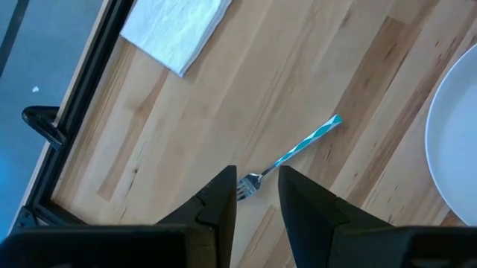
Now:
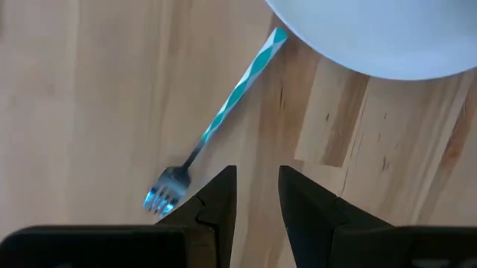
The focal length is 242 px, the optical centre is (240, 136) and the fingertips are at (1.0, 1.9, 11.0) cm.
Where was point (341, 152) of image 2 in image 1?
[360, 200]
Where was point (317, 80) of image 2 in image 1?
[354, 152]
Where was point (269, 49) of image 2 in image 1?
[328, 125]
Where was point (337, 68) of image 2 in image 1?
[369, 147]
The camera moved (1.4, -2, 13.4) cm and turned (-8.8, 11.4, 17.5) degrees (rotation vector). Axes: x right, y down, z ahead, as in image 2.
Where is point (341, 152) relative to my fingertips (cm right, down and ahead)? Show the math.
Match in image 1: (360, 200)
Lens distortion: small
With the camera's turn undone = (360, 200) rotated by (8.8, -11.4, -17.5) degrees = (311, 130)
Parallax in x = 311 - 341 = -30 px
Pixels from centre = 311 - 240 = 71 px
Depth = (focal length × move right - pixels from centre × move ahead) / parallax = (242 × 1.4 - 71 × 13.4) / (-30) = (338.8 - 951.4) / (-30) = -612.6 / (-30) = 20.4 cm
Right of the camera = (x - centre x) × depth / focal length = (341 - 240) × 20.4 / 242 = 8.5 cm
Down from the camera = (y - centre y) × depth / focal length = (152 - 136) × 20.4 / 242 = 1.3 cm
From the fingertips = (right, down, depth) - fingertips = (8.5, 1.3, 20.4) - (1.0, 1.9, 11.0) = (7.5, -0.6, 9.4) cm
Would closing now pinch that exact spot? no
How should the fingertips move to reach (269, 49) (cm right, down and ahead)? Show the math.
Match in image 1: (328, 125)
Lens distortion: small, but the shift is too small to rely on once the turn is undone
Depth by eye ≈ 17.5 cm
Right of the camera = (x - centre x) × depth / focal length = (269 - 240) × 17.5 / 242 = 2.1 cm
Down from the camera = (y - centre y) × depth / focal length = (49 - 136) × 17.5 / 242 = -6.3 cm
From the fingertips = (right, down, depth) - fingertips = (2.1, -6.3, 17.5) - (1.0, 1.9, 11.0) = (1.1, -8.2, 6.5) cm
Would closing now pinch that exact spot? no
